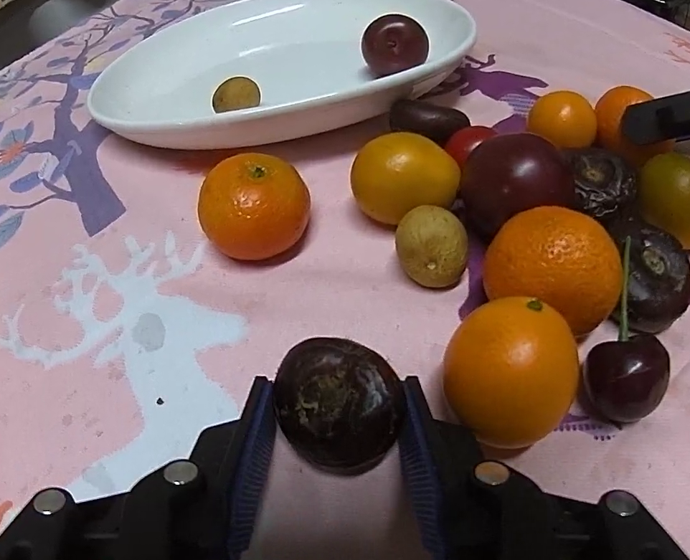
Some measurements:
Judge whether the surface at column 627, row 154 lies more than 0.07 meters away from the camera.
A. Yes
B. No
A.
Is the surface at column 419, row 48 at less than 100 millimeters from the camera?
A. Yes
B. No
B.
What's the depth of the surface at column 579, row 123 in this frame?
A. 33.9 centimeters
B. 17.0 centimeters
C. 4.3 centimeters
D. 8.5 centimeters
B.
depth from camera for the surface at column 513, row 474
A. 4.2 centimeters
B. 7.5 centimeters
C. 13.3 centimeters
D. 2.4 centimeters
B.
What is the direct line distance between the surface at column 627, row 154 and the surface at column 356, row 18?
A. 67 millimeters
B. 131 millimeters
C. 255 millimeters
C.
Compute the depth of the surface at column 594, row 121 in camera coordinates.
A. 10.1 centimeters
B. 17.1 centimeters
B.
